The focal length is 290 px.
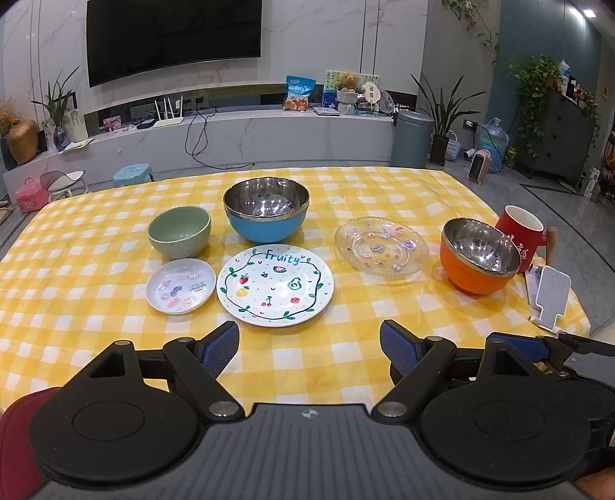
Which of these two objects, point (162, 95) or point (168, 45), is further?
point (162, 95)

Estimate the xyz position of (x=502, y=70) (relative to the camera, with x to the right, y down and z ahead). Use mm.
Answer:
(1658, -1598, 1643)

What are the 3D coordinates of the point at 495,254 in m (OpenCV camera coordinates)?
(0.275, -0.004, 0.360)

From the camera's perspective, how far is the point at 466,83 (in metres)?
1.73

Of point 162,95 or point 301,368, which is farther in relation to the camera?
point 162,95

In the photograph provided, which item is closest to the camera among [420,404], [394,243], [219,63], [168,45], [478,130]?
[420,404]

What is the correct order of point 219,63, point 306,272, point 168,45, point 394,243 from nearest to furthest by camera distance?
point 306,272 < point 394,243 < point 168,45 < point 219,63

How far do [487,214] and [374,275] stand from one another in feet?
1.23

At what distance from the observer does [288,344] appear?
0.975ft

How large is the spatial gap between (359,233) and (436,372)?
39.0cm

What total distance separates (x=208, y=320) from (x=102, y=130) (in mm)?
2098

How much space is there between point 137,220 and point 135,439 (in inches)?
20.68

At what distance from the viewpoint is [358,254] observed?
41.8 centimetres

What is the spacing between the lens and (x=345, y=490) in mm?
37

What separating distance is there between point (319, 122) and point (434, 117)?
2.996 feet

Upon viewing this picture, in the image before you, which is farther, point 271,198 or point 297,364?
point 271,198

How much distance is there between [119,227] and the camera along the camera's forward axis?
1.484 ft

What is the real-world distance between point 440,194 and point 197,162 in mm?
1504

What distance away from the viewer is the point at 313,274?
374 mm

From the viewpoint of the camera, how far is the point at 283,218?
0.37m

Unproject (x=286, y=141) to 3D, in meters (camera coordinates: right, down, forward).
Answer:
(-0.143, -0.717, 1.679)

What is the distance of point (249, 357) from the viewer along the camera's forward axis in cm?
28.0

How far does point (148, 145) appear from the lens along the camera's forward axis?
148.5 centimetres
